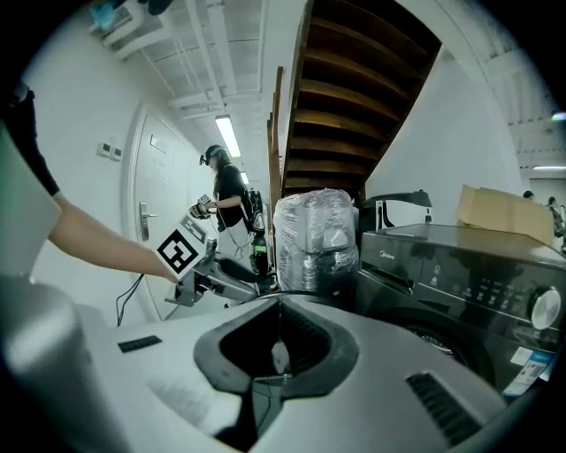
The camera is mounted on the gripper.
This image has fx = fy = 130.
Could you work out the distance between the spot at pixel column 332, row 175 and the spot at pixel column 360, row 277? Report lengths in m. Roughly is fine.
about 1.65 m
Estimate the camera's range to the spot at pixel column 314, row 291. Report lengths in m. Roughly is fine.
about 0.86 m
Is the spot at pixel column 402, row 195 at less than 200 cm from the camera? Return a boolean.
true
